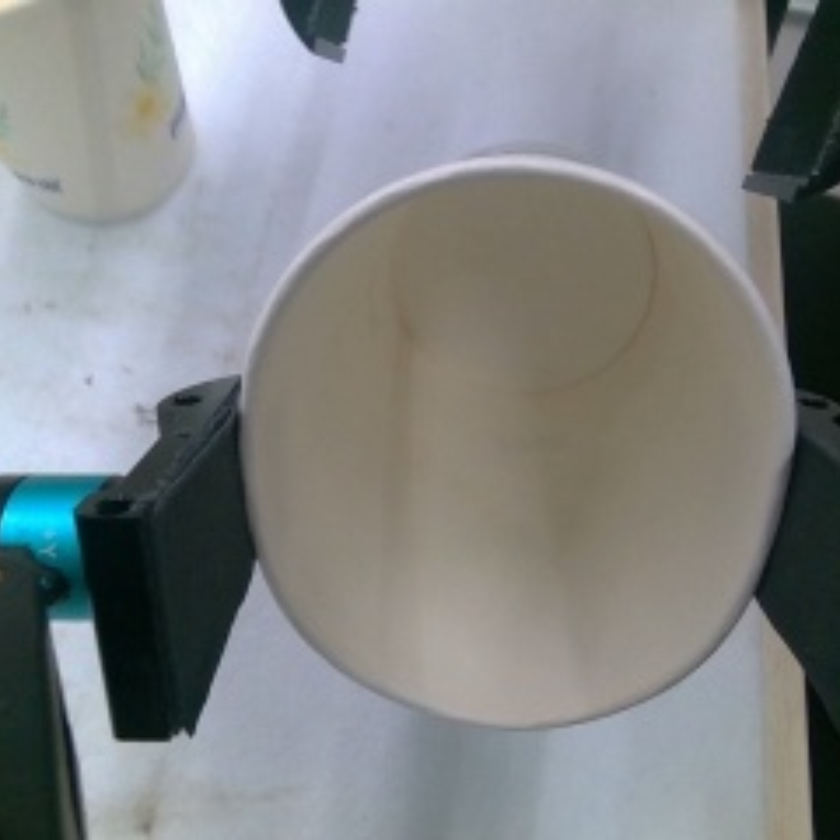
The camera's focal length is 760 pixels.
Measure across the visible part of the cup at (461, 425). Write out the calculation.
True size: about 6.5 cm
Opposite edges: (249, 368), (775, 511)
Size in pixels = sqrt((775 - 249)^2 + (511 - 368)^2) = 545 px
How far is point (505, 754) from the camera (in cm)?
17.8
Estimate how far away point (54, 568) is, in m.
0.08
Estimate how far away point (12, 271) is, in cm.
22.1
